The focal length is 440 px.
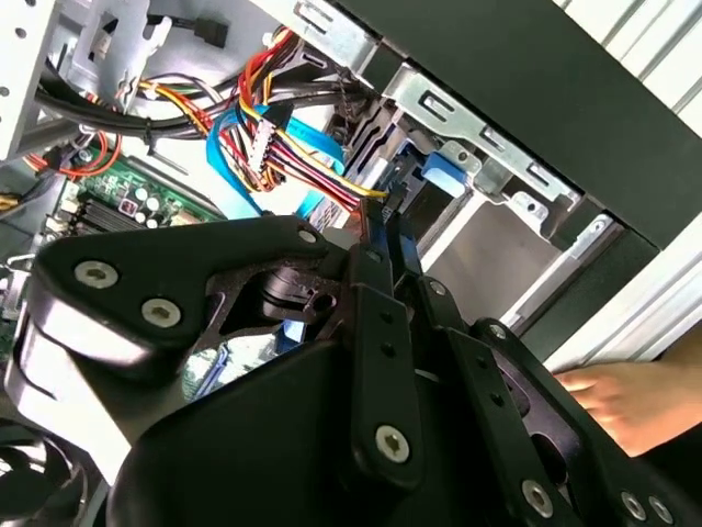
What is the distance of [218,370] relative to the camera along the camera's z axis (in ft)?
1.250

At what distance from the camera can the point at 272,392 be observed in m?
0.073

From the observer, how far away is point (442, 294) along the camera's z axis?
12.6 centimetres

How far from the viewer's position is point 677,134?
0.145m

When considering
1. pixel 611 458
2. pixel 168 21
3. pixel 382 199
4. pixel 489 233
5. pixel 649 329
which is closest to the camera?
pixel 611 458

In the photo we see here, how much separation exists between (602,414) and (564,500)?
0.395m

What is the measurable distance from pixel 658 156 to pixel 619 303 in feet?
0.936

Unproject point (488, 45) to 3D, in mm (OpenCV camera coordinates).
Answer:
(42, -65, 130)

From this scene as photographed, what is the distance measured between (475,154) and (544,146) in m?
0.029

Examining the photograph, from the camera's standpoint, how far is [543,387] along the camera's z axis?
10.6 cm

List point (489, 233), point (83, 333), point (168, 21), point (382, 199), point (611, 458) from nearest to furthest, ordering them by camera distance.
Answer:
point (83, 333), point (611, 458), point (382, 199), point (168, 21), point (489, 233)

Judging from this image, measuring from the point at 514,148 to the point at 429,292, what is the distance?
0.064 m

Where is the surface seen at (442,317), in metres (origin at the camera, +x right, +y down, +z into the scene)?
(0.024, 0.015, 0.114)

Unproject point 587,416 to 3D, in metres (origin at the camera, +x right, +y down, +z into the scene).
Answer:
(0.056, 0.037, 0.101)

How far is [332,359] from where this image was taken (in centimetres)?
8.6

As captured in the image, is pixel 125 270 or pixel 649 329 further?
pixel 649 329

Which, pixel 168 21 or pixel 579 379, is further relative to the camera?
pixel 579 379

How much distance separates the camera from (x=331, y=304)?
0.381 feet

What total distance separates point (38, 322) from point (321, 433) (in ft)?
0.156

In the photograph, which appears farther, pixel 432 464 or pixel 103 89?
pixel 103 89

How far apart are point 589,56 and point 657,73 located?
234 mm

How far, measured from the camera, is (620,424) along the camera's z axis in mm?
396

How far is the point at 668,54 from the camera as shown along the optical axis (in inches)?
11.75
